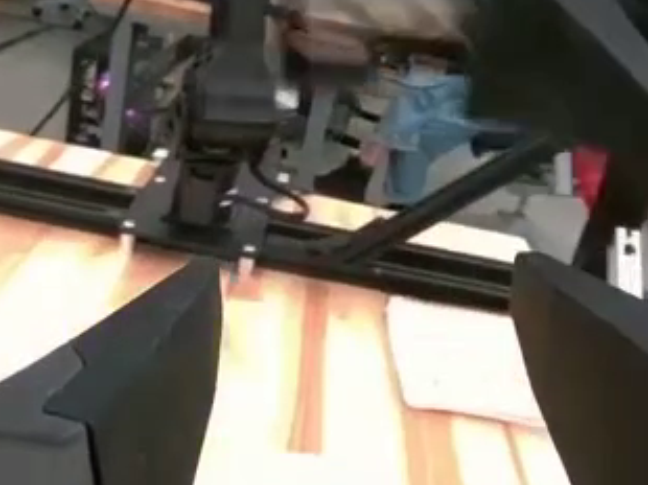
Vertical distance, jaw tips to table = 26 cm
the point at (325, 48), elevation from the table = 28 cm
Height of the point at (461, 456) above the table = 0 cm
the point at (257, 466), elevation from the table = 0 cm
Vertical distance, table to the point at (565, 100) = 28 cm
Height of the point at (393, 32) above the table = 28 cm
